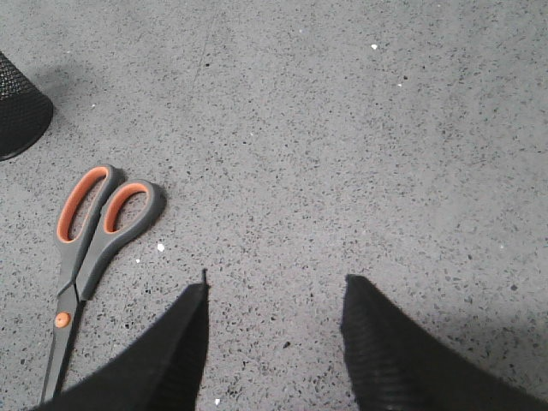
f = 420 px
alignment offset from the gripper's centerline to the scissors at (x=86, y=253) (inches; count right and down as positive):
-5, 3
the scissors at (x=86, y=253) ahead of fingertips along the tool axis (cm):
17
